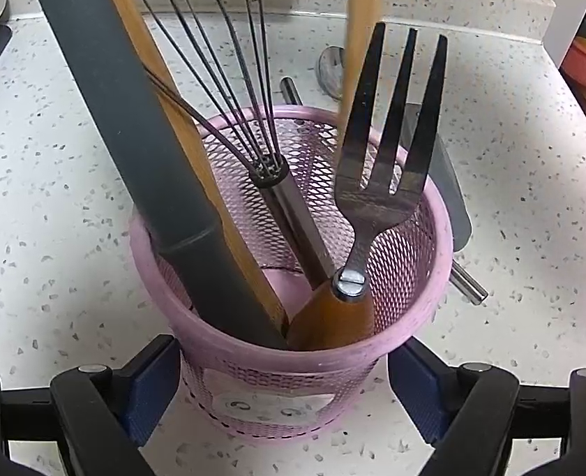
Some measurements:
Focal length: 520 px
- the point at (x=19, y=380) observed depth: 19.5 centimetres.
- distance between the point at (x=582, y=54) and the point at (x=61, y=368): 130.0 centimetres.
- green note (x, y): Green note not visible.
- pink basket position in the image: (x=416, y=314)
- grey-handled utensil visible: Yes.
